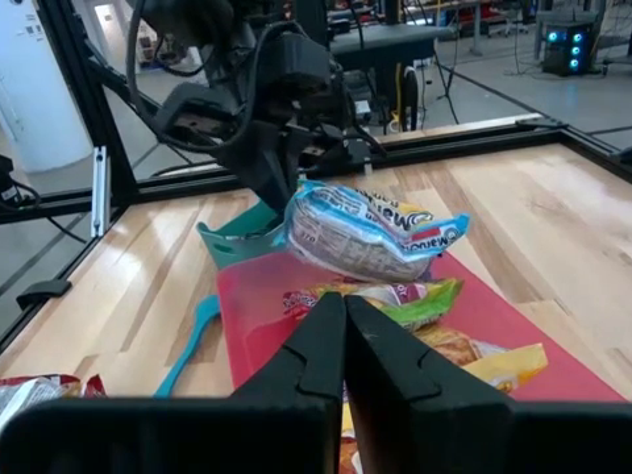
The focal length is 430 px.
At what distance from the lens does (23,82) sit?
3.491 metres

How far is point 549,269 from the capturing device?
417mm

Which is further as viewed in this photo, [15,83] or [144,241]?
[15,83]

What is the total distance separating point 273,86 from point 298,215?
144mm

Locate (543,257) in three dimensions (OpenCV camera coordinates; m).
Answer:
(0.228, 0.021, 0.436)

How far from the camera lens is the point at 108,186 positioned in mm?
679

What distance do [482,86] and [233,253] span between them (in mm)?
4655

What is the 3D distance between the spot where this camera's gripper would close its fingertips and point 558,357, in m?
0.190

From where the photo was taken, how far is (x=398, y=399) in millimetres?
62

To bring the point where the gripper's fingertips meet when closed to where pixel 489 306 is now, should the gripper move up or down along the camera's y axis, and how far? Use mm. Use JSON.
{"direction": "down", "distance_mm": 27}

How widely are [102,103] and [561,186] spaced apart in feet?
2.217

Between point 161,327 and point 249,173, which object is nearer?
point 249,173

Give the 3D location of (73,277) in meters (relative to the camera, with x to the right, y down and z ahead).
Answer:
(-0.313, 0.052, 0.542)

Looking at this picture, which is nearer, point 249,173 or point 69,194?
point 249,173

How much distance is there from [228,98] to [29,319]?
0.348m

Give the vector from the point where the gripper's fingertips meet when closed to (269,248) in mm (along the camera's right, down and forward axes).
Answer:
(-56, -8, 328)

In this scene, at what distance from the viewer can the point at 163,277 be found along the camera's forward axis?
1.670 feet

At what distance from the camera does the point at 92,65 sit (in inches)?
24.90

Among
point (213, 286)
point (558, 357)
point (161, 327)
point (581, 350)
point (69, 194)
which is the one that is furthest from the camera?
point (69, 194)

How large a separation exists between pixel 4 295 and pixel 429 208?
2560mm

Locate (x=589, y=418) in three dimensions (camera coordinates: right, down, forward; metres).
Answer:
(0.022, 0.015, 0.035)

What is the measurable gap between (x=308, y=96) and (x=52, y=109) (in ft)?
13.491

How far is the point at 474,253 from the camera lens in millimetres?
461

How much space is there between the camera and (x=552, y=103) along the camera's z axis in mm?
3671

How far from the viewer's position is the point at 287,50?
13.16 inches

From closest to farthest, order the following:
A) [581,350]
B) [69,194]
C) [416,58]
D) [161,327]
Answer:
[581,350], [161,327], [69,194], [416,58]

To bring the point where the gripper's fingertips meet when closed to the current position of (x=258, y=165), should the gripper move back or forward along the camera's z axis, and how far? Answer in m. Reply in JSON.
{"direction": "forward", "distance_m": 0.245}
